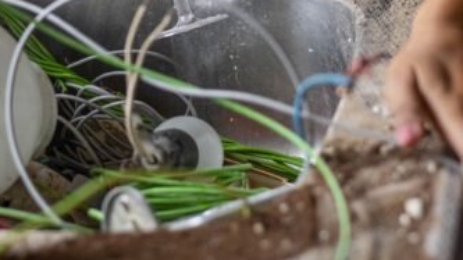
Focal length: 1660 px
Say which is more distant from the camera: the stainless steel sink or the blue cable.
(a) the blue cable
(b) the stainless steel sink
(b) the stainless steel sink
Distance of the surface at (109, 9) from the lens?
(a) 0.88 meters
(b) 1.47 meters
(b) 1.47 meters
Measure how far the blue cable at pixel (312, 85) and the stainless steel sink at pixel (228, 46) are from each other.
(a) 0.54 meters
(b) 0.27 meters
(b) 0.27 meters
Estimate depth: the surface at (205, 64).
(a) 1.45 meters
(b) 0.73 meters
(a) 1.45 meters
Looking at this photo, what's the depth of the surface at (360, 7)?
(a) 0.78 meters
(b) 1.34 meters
(b) 1.34 meters
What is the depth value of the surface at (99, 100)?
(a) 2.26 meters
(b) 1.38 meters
(b) 1.38 meters
